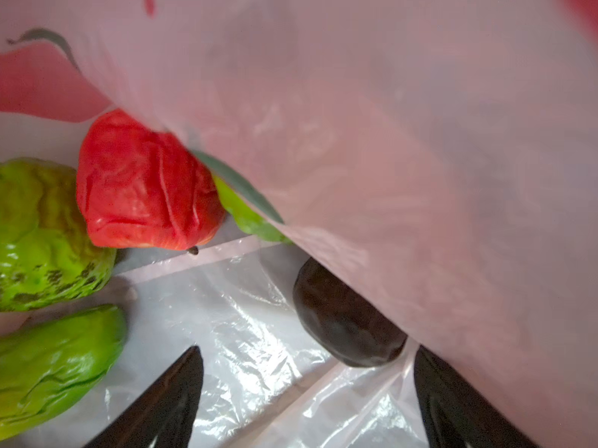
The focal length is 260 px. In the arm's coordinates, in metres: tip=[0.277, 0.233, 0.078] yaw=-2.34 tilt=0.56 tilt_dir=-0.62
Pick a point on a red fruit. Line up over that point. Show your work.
Red fruit: pixel (147, 198)
Going straight down, the gripper lands at: (308, 330)
Offset right in the image ≈ -0.070 m
Offset up in the image ≈ 0.059 m
Image right, in the arm's axes = (cos(yaw), sin(yaw)) = (cos(-2.34), sin(-2.34)) = (-0.696, -0.718)
Image up, in the arm's axes = (-sin(yaw), cos(yaw)) = (0.718, -0.696)
Move = offset right · image right + offset up · image up = -0.070 · (-0.696, -0.718) + 0.059 · (0.718, -0.696) = (0.091, 0.009) m
New position = tip + move = (0.277, 0.233) + (0.091, 0.009) = (0.368, 0.242) m
Distance to move = √(0.091² + 0.009²) = 0.091 m
Lined up before the move (within 0.02 m)? 0.091 ≥ 0.02, so no
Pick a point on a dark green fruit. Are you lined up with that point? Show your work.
Dark green fruit: pixel (341, 319)
Going straight down, the gripper lands at: (308, 330)
Offset right in the image ≈ 0.015 m
Offset up in the image ≈ 0.008 m
Image right, in the arm's axes = (cos(yaw), sin(yaw)) = (cos(-2.34), sin(-2.34)) = (-0.696, -0.718)
Image up, in the arm's axes = (-sin(yaw), cos(yaw)) = (0.718, -0.696)
Move = offset right · image right + offset up · image up = 0.015 · (-0.696, -0.718) + 0.008 · (0.718, -0.696) = (-0.005, -0.016) m
New position = tip + move = (0.277, 0.233) + (-0.005, -0.016) = (0.272, 0.217) m
Distance to move = √((-0.005)² + (-0.016)²) = 0.017 m
Lined up (within 0.02 m)? 0.017 < 0.02, so yes
